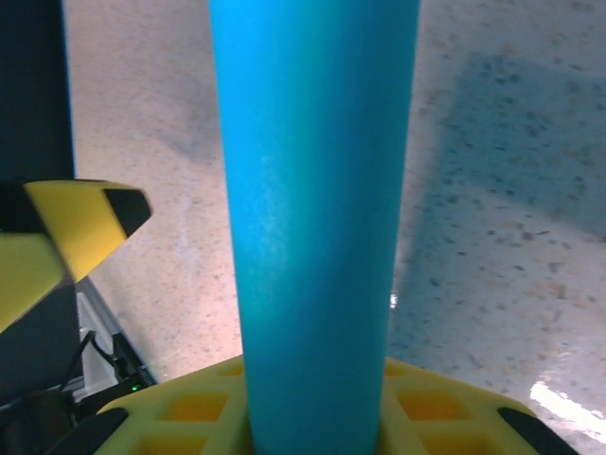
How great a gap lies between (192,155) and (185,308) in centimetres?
14.0

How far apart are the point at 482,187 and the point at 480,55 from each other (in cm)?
4.5

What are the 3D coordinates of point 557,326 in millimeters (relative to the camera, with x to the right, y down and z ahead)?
(85, 32, 123)

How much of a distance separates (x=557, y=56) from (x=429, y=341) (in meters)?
0.114

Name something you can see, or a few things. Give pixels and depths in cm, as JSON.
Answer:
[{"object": "strip", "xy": [312, 190], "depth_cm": 4.4}]

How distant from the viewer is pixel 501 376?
0.139 meters

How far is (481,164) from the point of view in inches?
5.21

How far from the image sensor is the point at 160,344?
39.8cm

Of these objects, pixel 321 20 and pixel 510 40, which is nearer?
pixel 321 20

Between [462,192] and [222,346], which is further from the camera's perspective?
[222,346]

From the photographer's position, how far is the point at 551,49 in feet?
0.369

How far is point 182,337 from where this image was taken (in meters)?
0.351

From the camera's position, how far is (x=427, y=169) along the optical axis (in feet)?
0.484

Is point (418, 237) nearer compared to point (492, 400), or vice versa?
point (492, 400)

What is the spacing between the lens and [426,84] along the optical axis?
0.467 ft

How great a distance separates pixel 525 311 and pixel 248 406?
0.360ft

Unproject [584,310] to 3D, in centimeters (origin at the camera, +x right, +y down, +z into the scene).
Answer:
(8.9, 2.5, 11.7)

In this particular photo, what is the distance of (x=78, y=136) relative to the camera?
1.651 feet
